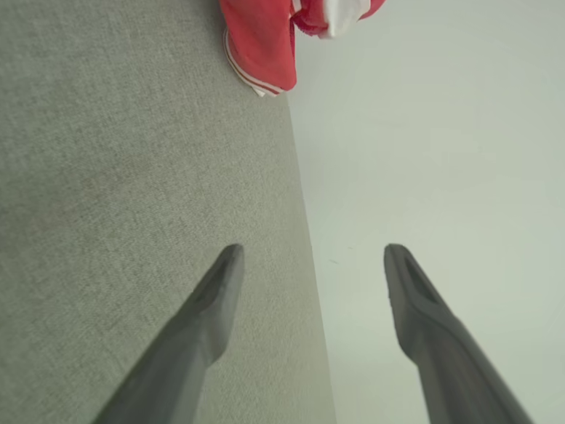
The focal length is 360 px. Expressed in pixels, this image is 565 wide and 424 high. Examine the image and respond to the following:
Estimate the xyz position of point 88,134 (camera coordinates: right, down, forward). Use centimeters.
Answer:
(-6.9, -2.8, 13.1)

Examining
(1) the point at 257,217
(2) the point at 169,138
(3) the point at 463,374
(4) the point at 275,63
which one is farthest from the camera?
(1) the point at 257,217

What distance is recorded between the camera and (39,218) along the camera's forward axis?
0.382 feet

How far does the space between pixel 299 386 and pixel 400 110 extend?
0.40 metres

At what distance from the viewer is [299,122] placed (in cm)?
57.4

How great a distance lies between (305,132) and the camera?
1.899 feet

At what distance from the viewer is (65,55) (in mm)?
123

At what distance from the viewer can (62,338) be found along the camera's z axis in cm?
12.3

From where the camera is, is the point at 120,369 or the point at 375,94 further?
the point at 375,94

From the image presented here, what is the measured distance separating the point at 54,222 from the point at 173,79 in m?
0.09

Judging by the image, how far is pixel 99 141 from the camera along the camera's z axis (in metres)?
0.14

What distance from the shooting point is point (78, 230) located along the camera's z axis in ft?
0.42

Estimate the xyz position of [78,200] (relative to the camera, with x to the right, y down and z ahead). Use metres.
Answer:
(-0.071, -0.004, 0.128)

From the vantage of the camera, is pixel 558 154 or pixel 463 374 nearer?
pixel 463 374

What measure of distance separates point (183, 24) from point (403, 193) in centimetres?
47.7

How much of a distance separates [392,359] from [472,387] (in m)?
0.78

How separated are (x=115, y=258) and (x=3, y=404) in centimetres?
5.6

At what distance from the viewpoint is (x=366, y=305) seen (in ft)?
2.34

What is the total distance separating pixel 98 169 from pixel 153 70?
0.178 ft

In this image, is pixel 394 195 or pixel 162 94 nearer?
pixel 162 94

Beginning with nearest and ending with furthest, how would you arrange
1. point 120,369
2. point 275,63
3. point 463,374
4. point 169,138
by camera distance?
point 463,374
point 120,369
point 169,138
point 275,63

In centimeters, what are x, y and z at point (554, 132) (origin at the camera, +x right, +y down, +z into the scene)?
(39.0, -11.5, 47.9)

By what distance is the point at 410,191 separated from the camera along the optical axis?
0.58m
